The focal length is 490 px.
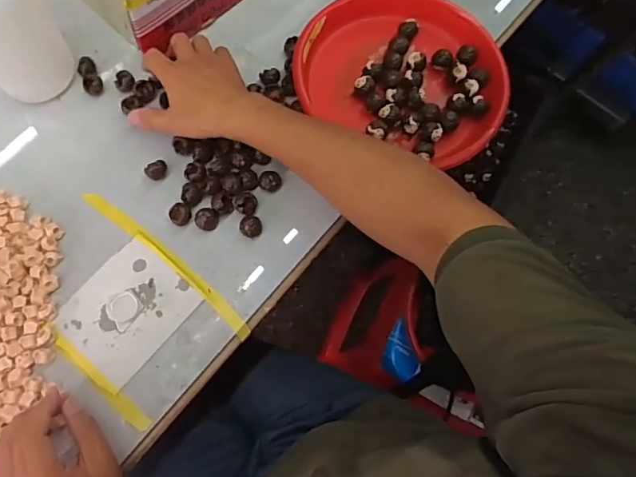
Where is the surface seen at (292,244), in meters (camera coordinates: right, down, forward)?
(-0.032, 0.007, 0.552)

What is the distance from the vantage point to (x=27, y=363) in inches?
18.21

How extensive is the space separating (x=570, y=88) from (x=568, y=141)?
0.14m

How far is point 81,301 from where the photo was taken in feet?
1.63

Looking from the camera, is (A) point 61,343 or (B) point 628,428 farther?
(A) point 61,343

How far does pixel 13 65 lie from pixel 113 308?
0.918 ft

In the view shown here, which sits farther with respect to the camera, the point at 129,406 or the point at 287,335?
the point at 287,335

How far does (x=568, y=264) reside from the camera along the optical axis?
4.489 ft

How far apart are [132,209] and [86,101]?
15.3cm

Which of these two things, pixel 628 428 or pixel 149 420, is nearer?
pixel 628 428

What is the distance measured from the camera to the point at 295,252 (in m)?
0.55

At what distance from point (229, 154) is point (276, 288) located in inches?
6.32

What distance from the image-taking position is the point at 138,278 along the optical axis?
1.687 ft

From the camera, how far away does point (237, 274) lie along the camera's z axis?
536 millimetres

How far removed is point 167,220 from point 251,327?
150 millimetres

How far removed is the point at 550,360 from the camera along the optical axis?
34.1 centimetres

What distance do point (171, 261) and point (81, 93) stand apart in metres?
0.24

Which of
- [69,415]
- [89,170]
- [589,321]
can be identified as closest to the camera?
[589,321]

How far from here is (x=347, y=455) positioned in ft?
1.66

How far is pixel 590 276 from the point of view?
1370 mm

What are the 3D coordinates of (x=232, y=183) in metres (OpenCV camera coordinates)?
(-0.098, -0.062, 0.541)

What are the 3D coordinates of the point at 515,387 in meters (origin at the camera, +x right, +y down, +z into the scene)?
(0.128, 0.099, 0.350)

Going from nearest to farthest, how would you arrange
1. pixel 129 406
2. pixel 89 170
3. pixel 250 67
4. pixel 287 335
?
pixel 129 406 < pixel 89 170 < pixel 250 67 < pixel 287 335
